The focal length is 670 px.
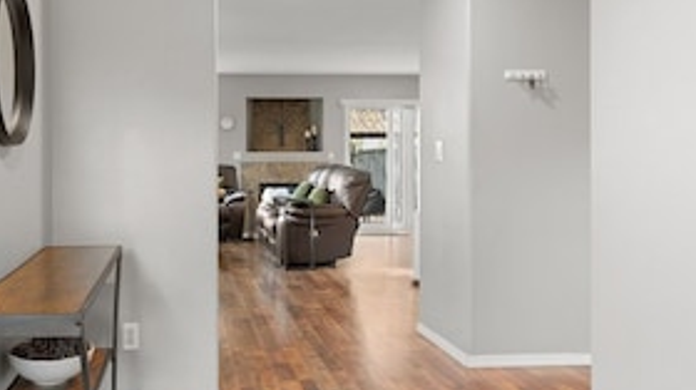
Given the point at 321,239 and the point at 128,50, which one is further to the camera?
the point at 321,239

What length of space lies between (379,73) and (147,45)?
8.60 meters

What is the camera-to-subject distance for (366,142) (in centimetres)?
1161

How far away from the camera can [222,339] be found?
4.34 meters

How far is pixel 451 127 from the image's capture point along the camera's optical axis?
13.7ft

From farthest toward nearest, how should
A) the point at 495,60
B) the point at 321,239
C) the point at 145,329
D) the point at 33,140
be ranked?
the point at 321,239, the point at 495,60, the point at 145,329, the point at 33,140

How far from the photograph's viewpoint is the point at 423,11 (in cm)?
455

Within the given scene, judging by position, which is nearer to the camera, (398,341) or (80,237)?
(80,237)

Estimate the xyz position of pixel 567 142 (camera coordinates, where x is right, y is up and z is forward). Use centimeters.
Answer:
(119, 31, 404)

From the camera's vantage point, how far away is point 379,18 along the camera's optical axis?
268 inches

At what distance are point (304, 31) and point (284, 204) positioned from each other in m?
1.98

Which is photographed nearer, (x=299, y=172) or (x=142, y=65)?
(x=142, y=65)

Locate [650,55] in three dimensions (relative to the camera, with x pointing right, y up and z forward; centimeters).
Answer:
(66, 32, 165)

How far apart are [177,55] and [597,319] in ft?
6.09

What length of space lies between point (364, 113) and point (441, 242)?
7.38m

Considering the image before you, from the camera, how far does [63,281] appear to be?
6.18 feet

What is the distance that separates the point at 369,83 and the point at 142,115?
28.5ft

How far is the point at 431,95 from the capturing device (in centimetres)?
444

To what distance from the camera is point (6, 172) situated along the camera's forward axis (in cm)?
203

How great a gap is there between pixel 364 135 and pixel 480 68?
302 inches

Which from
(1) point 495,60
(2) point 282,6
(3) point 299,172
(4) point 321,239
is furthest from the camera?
(3) point 299,172

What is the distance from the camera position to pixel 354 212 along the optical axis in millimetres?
7640

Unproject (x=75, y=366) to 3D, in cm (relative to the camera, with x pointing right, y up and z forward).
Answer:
(-81, -51, 188)
